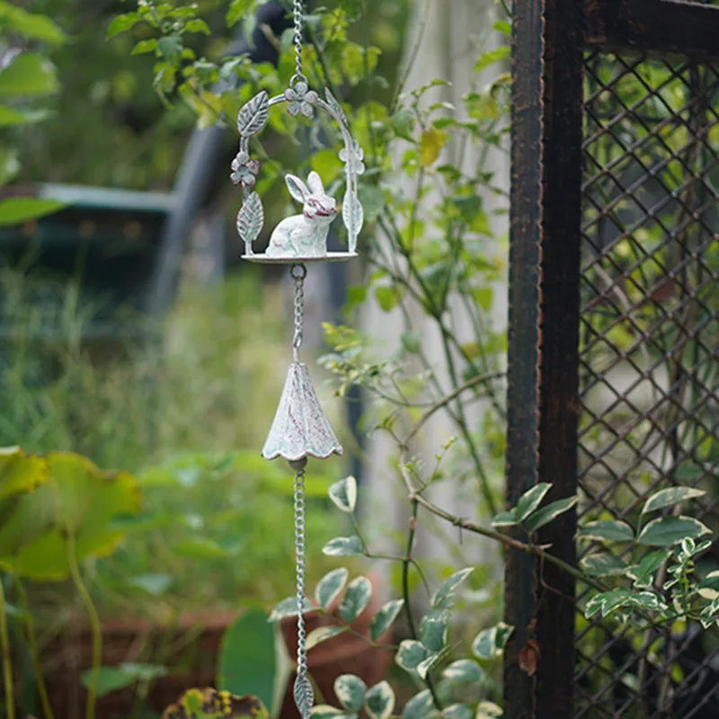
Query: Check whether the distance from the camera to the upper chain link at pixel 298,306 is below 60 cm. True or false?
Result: false
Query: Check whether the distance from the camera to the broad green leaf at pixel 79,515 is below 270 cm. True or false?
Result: true
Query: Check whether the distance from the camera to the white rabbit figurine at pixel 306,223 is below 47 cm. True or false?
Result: false
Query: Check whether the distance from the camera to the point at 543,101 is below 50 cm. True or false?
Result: false
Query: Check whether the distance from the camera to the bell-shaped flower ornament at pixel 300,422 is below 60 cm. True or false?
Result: false
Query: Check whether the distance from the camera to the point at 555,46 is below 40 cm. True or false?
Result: false
